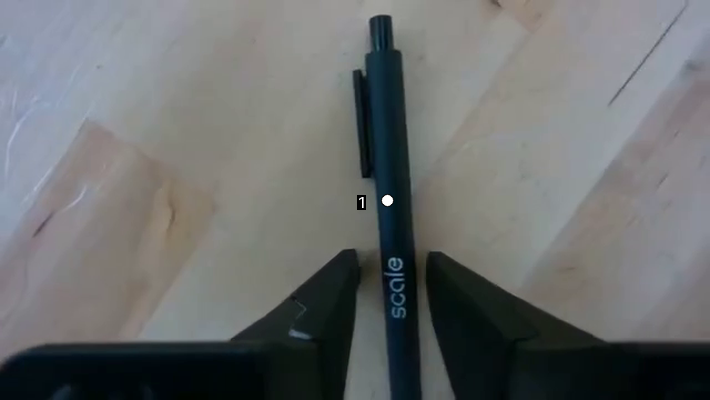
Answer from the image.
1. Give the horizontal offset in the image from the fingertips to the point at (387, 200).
0.3 cm left
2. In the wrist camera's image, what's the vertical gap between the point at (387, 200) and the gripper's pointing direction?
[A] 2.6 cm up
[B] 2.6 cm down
A
